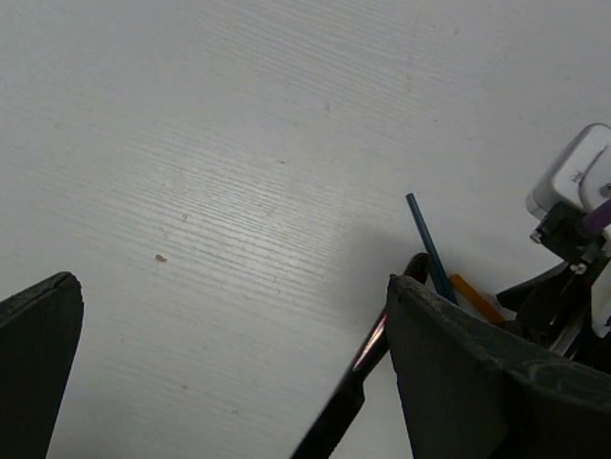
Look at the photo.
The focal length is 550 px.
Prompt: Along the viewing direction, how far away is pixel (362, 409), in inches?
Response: roughly 13.9 in

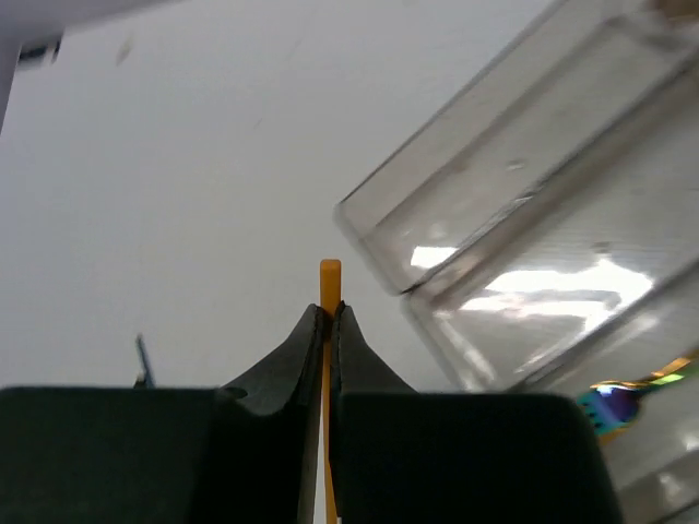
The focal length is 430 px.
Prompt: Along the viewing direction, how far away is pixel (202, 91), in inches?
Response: roughly 17.9 in

